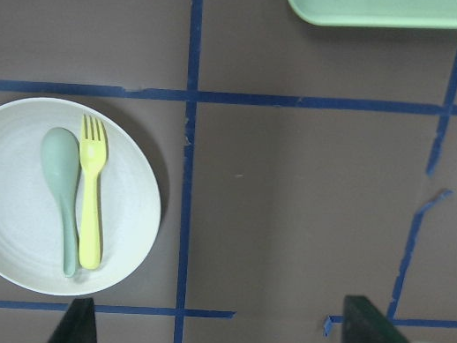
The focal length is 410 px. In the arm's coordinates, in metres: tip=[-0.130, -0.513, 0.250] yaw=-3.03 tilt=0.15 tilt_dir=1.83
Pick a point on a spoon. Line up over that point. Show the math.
Spoon: at (60, 145)
Where the gripper would land: (199, 154)
Error right in the image ~ -0.129 m
Error up in the image ~ 0.013 m
Image right, in the arm's axes = (cos(yaw), sin(yaw)) = (cos(-3.03), sin(-3.03)) = (-0.994, -0.111)
Image up, in the arm's axes = (-sin(yaw), cos(yaw)) = (0.111, -0.994)
Move = error right * image right + error up * image up = -0.129 * (-0.994, -0.111) + 0.013 * (0.111, -0.994) = (0.130, 0.001) m
Target = tip + move = (-0.130, -0.513) + (0.130, 0.001) = (0.000, -0.512) m
Distance to move = sqrt(0.130**2 + 0.001**2) = 0.130 m
Lined up before the move (within 0.02 m)? 0.130 >= 0.02, so no
